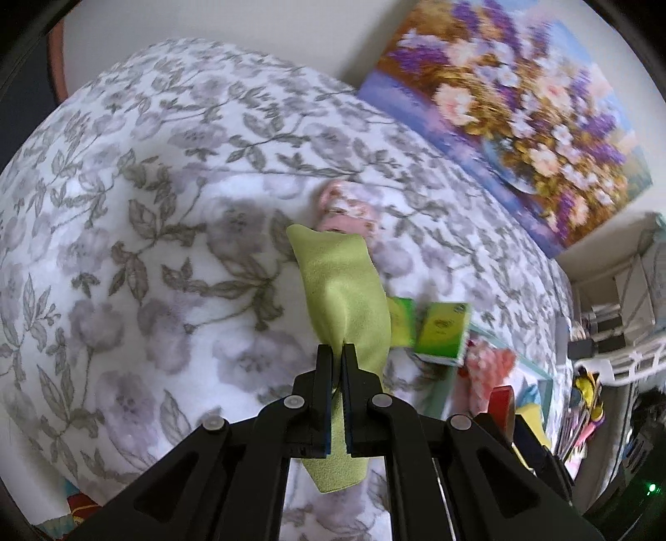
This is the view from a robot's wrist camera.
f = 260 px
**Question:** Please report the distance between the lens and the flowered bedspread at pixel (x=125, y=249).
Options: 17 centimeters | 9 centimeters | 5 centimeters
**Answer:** 17 centimeters

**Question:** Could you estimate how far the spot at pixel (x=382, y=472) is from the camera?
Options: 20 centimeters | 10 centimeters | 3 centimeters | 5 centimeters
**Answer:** 20 centimeters

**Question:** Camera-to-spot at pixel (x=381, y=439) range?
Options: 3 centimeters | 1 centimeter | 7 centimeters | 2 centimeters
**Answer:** 7 centimeters

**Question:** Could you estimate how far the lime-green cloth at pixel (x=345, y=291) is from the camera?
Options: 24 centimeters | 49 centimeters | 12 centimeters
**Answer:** 12 centimeters

